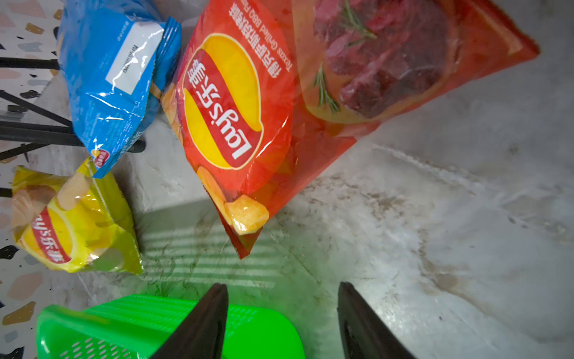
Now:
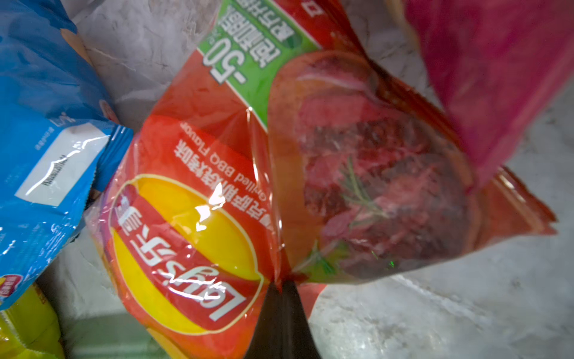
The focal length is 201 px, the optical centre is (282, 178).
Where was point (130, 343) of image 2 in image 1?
[182, 228]
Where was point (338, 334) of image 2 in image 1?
[344, 208]
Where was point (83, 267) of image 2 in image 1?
[149, 173]
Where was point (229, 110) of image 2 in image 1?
out of view
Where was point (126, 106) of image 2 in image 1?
hidden
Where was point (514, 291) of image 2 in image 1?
[511, 156]
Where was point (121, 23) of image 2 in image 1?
out of view
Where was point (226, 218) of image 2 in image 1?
[253, 59]
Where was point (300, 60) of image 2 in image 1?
out of view
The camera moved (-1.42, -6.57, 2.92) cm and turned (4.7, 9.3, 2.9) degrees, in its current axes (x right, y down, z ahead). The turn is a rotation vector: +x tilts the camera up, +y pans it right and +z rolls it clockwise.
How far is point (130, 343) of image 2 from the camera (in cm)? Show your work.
Same point in image 1: (182, 228)
Lens distortion: small, but non-square pixels can throw off triangulation
Depth by eye ≈ 20.1 cm
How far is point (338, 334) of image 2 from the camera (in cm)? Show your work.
Same point in image 1: (344, 208)
Lens distortion: small, but non-square pixels can throw off triangulation
Depth by eye ≈ 14.0 cm
